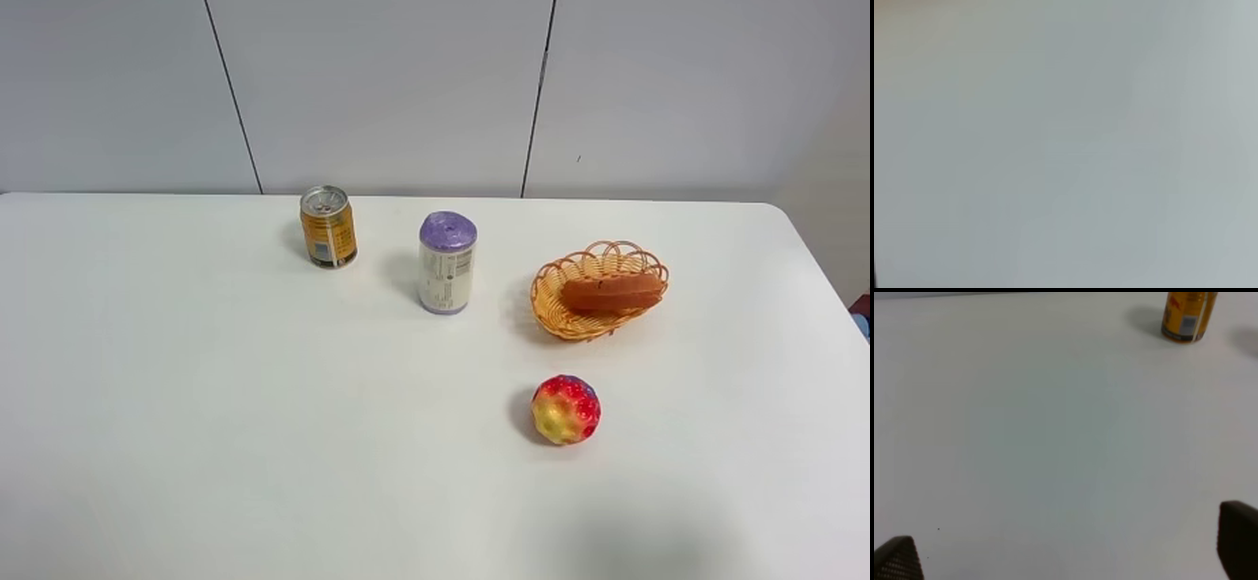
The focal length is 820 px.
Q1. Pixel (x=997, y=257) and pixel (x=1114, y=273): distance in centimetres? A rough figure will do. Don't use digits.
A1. five centimetres

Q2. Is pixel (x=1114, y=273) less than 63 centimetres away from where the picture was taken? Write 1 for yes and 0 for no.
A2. 1

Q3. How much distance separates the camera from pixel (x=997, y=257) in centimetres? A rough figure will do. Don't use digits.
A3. thirty-four centimetres

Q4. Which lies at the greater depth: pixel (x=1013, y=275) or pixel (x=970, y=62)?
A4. pixel (x=970, y=62)

